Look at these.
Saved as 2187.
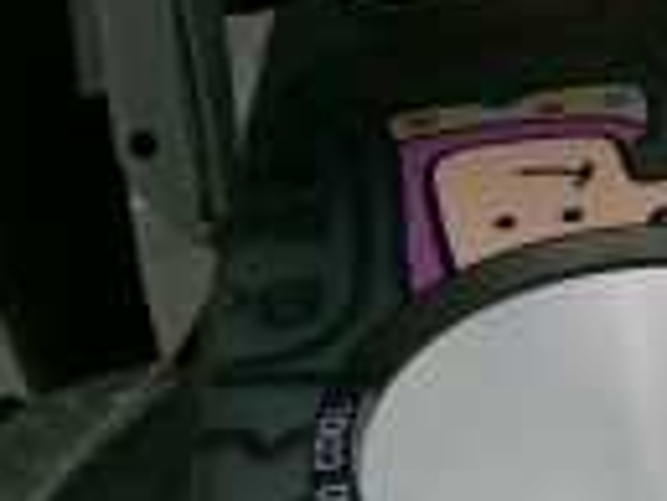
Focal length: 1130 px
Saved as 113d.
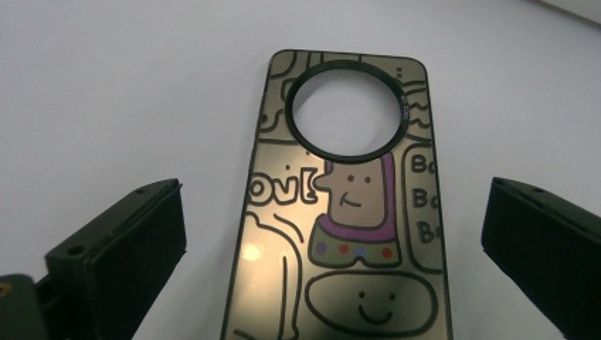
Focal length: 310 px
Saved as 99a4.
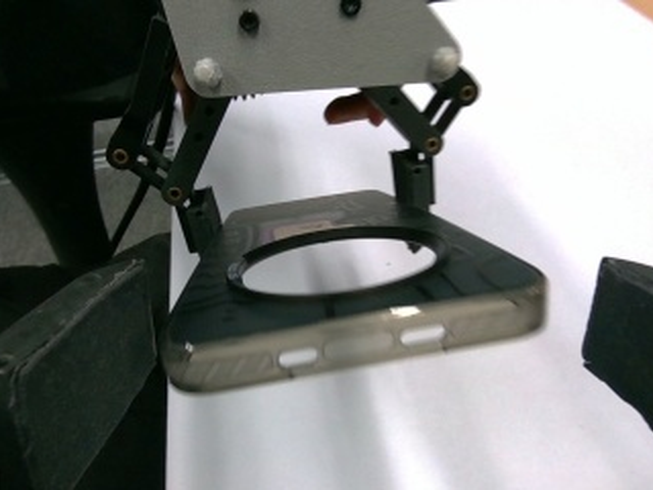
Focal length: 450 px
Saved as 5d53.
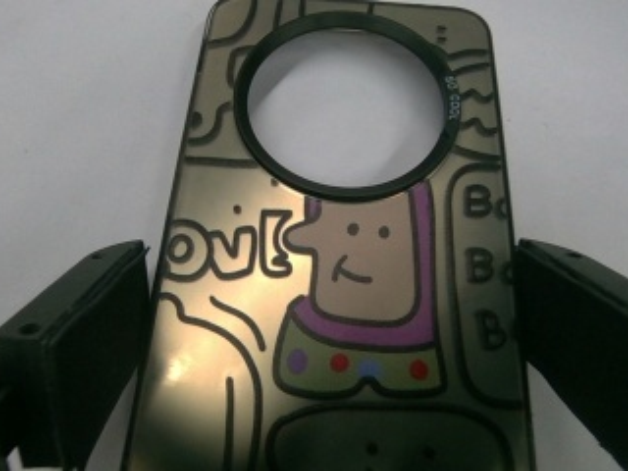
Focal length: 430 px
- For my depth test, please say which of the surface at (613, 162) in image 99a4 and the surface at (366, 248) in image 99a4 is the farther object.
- The surface at (613, 162) in image 99a4.
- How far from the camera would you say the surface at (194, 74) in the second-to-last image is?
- 0.141 metres.
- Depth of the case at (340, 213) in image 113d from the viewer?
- 0.121 metres.
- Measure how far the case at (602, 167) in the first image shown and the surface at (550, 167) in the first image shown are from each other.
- 0.006 metres.
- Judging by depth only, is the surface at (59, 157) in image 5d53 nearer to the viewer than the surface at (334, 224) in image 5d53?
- No.
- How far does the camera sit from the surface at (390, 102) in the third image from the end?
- 0.155 metres.
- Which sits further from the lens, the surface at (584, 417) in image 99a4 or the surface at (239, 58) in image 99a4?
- The surface at (584, 417) in image 99a4.
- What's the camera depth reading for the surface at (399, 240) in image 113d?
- 0.117 metres.
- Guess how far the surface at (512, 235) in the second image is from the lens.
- 0.080 metres.
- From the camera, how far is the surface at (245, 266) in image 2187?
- 0.116 metres.
